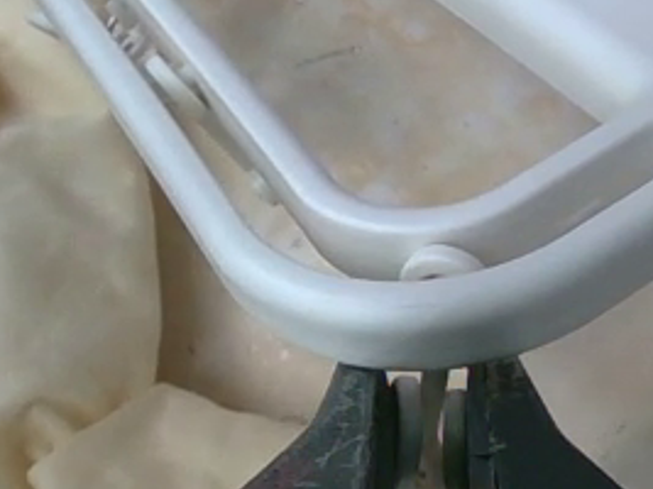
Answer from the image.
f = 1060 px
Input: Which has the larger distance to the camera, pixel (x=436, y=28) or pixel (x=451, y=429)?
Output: pixel (x=436, y=28)
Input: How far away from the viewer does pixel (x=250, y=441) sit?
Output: 9.3 in
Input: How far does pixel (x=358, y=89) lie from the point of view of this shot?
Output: 10.8 in
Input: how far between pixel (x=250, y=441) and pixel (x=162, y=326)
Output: 2.1 in
